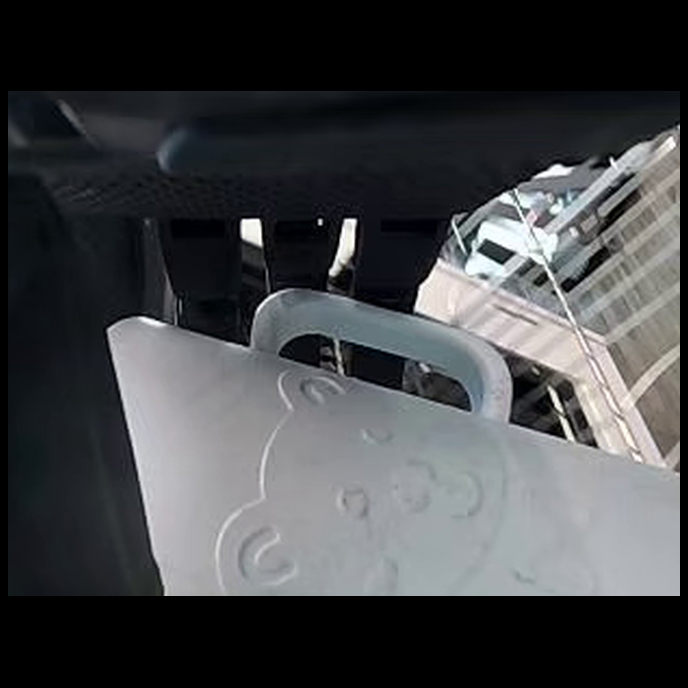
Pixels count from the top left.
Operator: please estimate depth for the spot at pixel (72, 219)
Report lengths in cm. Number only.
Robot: 8.3
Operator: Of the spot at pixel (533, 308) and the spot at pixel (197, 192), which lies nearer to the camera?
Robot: spot at pixel (197, 192)
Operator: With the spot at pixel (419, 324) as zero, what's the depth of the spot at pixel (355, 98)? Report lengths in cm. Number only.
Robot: -9.2
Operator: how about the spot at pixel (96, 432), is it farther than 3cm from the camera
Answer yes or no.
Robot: Yes
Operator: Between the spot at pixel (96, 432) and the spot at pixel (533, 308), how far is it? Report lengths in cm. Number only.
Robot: 73.7
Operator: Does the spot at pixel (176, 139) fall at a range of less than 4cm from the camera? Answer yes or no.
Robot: No
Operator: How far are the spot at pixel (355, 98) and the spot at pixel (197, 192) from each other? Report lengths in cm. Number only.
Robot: 2.9
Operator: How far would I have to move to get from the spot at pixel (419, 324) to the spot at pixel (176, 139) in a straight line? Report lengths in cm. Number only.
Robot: 9.5
